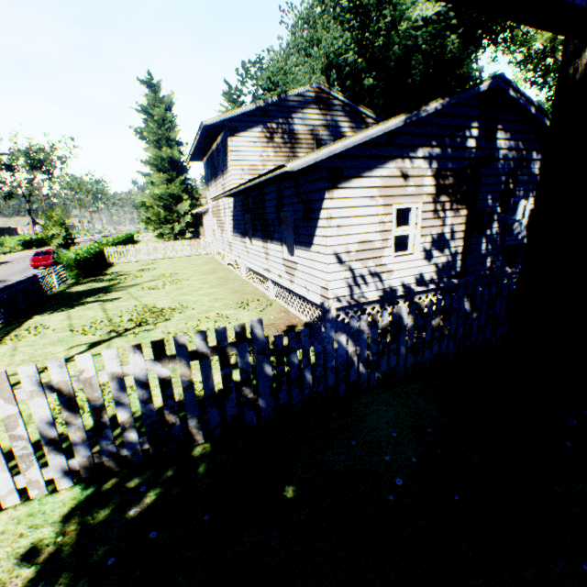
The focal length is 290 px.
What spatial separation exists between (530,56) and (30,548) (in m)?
42.2

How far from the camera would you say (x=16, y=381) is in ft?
23.5

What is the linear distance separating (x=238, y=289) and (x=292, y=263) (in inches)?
227

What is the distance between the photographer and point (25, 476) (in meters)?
3.81

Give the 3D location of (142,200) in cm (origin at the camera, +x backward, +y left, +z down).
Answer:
(-4766, 2450, -1512)

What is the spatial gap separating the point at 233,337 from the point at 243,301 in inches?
152

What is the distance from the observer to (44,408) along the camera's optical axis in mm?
3727

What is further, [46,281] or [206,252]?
[206,252]

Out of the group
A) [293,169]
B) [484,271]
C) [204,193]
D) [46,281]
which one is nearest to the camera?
[293,169]

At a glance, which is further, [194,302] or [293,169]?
[194,302]

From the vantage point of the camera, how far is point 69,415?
3.86 meters

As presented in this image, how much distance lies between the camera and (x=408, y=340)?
6.08 meters

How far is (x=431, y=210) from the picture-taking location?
8.65 metres

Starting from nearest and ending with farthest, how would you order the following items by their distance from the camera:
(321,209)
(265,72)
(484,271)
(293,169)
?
(293,169) < (321,209) < (484,271) < (265,72)

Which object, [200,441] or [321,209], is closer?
[200,441]

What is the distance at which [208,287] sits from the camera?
51.4 feet

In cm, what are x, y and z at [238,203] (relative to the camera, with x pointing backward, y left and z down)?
(-1527, 284, -470)

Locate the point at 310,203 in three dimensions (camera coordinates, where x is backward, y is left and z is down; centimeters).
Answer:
(-801, -46, -246)

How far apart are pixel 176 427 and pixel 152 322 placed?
7.16 meters

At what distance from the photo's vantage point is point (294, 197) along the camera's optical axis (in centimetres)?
888

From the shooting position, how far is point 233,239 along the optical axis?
1792 cm

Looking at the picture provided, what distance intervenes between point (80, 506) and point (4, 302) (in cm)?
1226

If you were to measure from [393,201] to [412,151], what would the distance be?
4.54 feet
